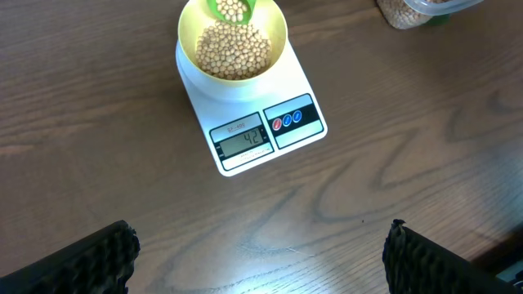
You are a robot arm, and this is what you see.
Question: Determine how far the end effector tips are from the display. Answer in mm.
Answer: 241 millimeters

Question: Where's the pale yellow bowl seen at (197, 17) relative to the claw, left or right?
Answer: left

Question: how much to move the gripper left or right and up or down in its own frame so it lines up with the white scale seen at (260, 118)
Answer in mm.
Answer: 4 millimeters left / 42 millimeters down

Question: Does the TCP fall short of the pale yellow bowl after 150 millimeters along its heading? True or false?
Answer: true

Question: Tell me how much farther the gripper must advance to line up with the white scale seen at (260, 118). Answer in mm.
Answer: 248 millimeters

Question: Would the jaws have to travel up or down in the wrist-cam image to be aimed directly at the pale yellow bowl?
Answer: up

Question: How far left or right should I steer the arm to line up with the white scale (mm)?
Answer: 4 millimeters left

